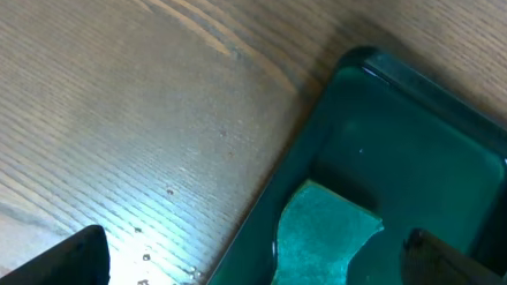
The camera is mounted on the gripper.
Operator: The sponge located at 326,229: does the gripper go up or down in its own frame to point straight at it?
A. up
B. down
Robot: B
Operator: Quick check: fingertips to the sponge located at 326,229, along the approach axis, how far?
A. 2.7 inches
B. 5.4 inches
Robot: B
